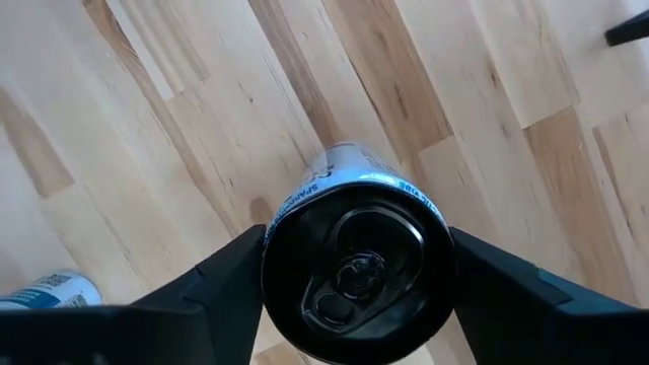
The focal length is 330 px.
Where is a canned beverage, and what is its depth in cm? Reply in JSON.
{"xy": [357, 274], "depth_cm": 9.0}
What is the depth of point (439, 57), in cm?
22.8
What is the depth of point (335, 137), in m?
0.240
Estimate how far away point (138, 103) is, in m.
0.241
